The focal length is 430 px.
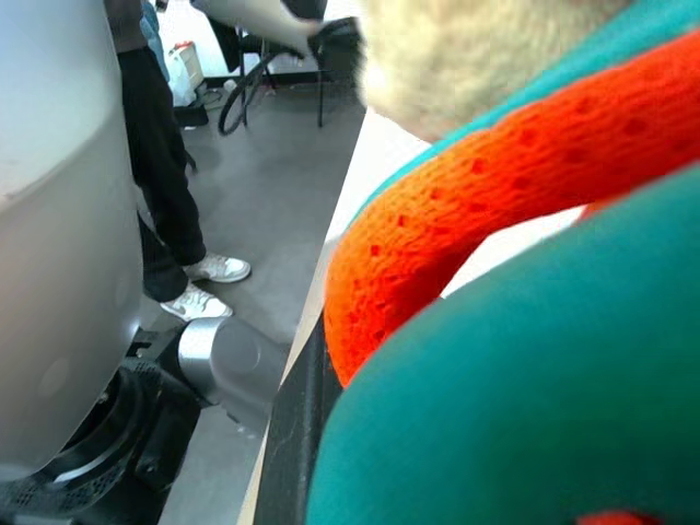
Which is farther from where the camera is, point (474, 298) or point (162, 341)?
point (162, 341)

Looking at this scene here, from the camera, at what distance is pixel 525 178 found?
2.10 inches

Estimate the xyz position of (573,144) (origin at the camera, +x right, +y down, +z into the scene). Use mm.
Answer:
(27, -14, 51)

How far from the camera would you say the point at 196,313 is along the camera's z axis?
3.802 feet

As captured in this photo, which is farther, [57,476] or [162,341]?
[162,341]

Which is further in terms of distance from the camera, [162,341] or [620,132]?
[162,341]

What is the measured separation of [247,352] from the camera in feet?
1.395

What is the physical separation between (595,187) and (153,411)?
315mm

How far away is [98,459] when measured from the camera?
0.840ft

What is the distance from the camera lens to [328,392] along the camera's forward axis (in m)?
0.065

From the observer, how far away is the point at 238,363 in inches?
16.13

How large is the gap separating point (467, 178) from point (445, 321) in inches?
0.71

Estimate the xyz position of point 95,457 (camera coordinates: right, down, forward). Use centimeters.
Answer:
(-14.8, 11.7, 25.6)

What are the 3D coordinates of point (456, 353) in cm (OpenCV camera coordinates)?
(1.3, 1.1, 5.1)

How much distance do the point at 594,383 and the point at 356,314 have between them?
30 mm

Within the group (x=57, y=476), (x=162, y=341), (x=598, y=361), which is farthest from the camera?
(x=162, y=341)

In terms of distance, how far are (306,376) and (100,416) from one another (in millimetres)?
244

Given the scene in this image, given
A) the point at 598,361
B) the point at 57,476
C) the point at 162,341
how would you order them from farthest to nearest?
the point at 162,341, the point at 57,476, the point at 598,361

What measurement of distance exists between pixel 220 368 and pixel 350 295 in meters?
0.355

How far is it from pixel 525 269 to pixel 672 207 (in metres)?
0.017

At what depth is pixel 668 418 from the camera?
0.047 m

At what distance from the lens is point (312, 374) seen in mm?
69

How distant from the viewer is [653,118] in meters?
0.049
